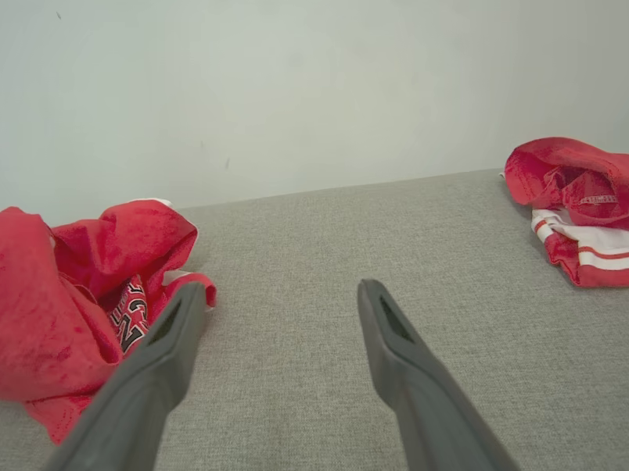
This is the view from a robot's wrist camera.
(1) Estimate the distance between the camera and the point at (122, 126). A rough figure will do.
Solution: 60 cm.
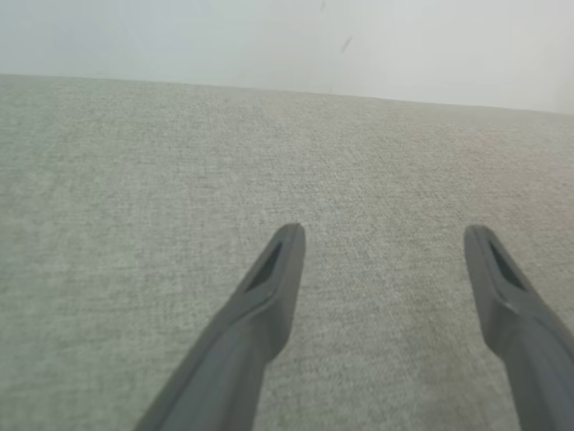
(2) Estimate the distance between the camera and the point at (164, 17). A rough figure will do.
Solution: 41 cm.
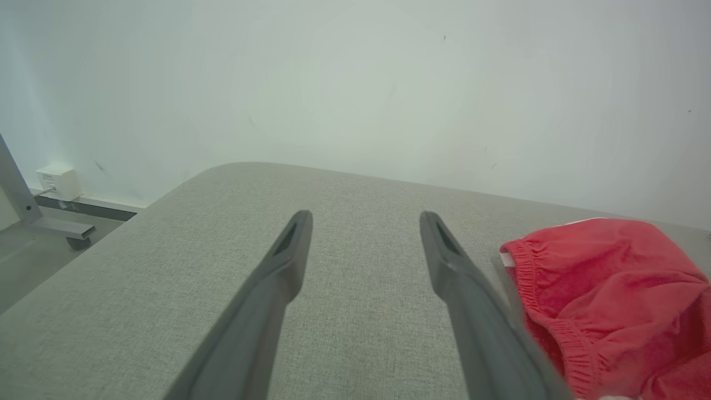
(3) Estimate the distance between the camera and the point at (344, 335). A rough figure will do.
Solution: 21 cm.
